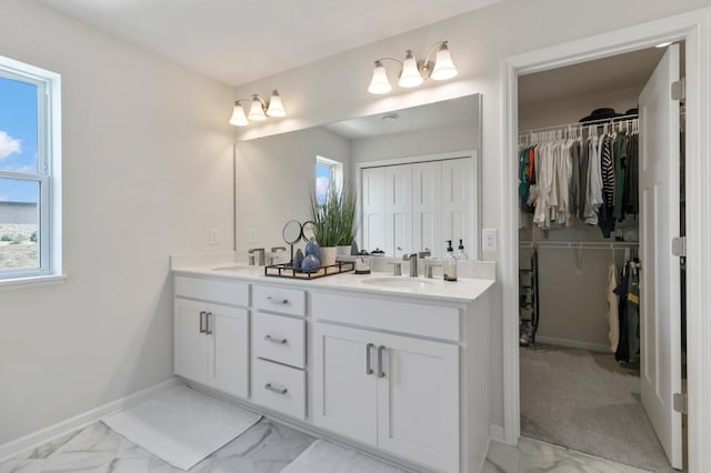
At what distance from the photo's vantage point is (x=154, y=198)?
2.45 m

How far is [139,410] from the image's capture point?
7.32 feet

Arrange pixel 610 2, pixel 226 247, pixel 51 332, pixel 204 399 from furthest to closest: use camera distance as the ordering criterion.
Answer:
pixel 226 247
pixel 204 399
pixel 51 332
pixel 610 2

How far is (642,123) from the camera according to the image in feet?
6.77

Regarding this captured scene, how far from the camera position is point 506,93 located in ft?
6.15

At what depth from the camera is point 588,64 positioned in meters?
2.69

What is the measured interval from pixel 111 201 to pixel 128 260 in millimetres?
393

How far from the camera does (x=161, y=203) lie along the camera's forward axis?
249 cm

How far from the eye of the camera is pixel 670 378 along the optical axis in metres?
1.67

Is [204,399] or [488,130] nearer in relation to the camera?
[488,130]

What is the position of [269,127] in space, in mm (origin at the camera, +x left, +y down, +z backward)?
(697, -886, -2832)

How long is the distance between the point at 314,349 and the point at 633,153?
110 inches

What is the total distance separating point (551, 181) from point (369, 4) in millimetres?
2027

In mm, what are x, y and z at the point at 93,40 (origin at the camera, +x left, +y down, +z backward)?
(1599, -1198, -2139)

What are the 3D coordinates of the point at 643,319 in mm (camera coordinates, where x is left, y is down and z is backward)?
(-1696, 487, -2059)

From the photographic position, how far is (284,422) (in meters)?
2.07

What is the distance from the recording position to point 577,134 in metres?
3.28

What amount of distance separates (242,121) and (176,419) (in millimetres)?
2150

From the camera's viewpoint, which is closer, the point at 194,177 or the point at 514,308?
the point at 514,308

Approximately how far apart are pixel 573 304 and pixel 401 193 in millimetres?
2367

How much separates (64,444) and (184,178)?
175cm

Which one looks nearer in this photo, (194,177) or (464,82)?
(464,82)

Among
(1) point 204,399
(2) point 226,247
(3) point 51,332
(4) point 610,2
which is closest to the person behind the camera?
(4) point 610,2
